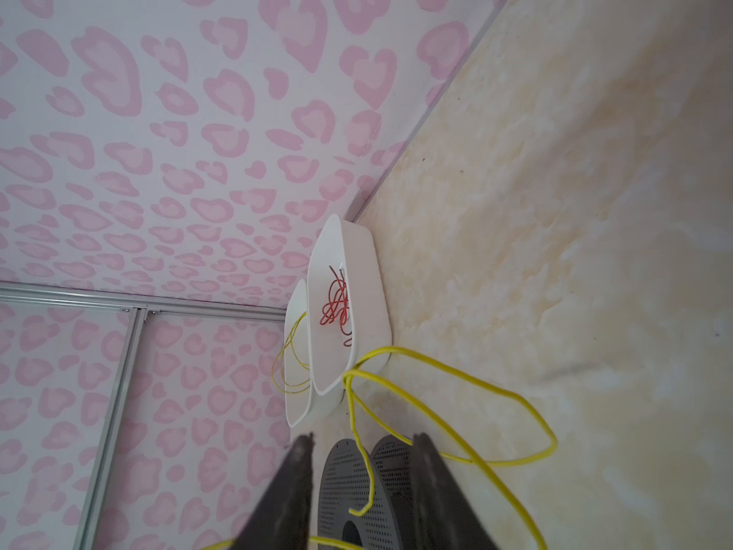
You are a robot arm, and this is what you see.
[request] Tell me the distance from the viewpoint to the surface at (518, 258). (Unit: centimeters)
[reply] 25.8
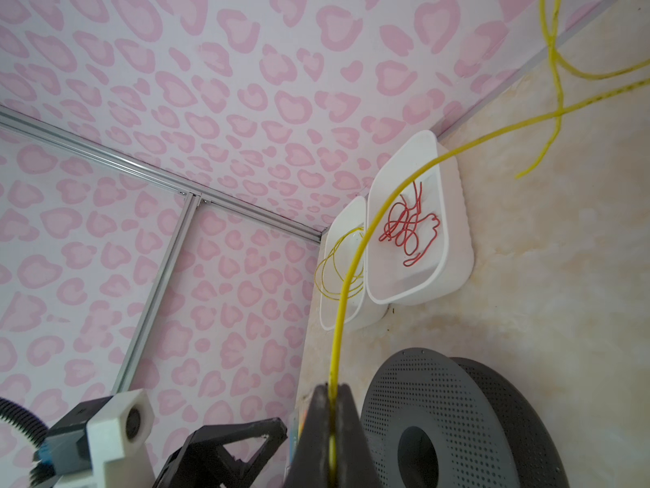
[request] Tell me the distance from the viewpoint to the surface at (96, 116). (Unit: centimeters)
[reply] 63.3
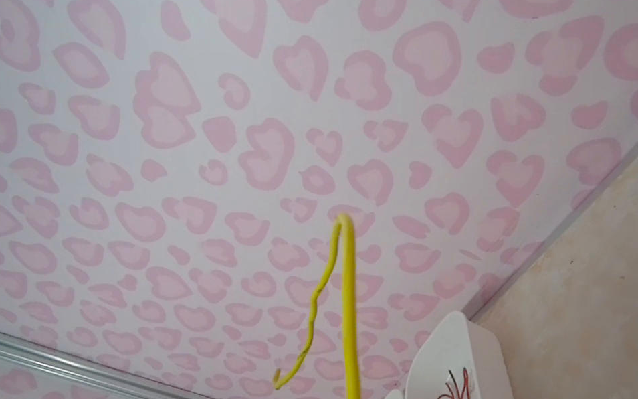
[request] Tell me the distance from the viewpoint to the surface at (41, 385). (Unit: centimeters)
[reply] 89.5
